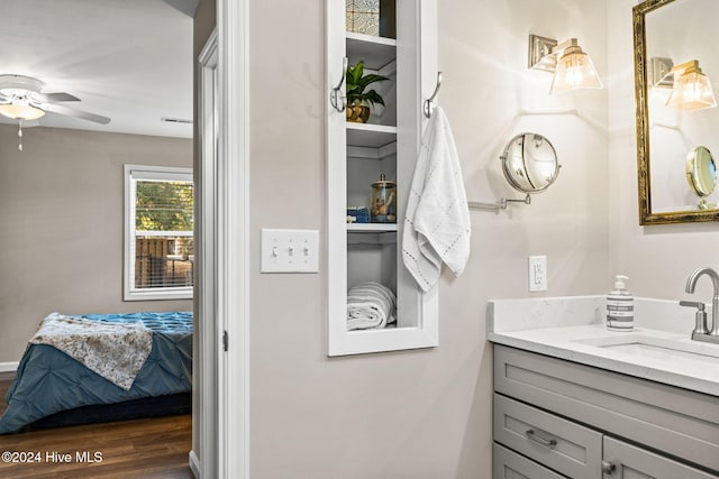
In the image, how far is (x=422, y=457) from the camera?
5.64 feet

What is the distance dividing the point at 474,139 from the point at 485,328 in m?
0.66

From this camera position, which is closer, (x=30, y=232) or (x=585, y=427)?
(x=585, y=427)

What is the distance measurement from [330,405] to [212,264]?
4.03 ft

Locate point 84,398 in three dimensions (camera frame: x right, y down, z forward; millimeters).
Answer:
(-1895, 1101, 3684)

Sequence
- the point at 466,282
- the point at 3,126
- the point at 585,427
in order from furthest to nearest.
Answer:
the point at 3,126 → the point at 466,282 → the point at 585,427

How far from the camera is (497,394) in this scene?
183cm

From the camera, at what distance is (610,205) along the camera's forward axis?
6.94 ft

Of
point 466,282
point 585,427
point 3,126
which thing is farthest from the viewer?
point 3,126

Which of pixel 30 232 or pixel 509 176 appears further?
pixel 30 232

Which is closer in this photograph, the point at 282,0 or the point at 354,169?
the point at 282,0

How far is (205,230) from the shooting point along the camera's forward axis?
2.61 meters

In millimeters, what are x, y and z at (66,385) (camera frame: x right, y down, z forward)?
(-1998, 997, 3645)

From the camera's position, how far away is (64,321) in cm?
438

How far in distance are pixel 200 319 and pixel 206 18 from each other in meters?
1.47

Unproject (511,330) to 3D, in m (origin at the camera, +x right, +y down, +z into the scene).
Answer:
(0.53, 0.32, 1.87)

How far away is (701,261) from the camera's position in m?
1.77

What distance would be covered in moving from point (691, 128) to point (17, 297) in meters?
5.93

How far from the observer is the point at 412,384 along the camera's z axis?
5.62 ft

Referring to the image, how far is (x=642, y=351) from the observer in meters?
1.76

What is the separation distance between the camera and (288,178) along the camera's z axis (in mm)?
1546

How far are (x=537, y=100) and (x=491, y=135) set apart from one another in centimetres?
27

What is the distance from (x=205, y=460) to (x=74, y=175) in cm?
434
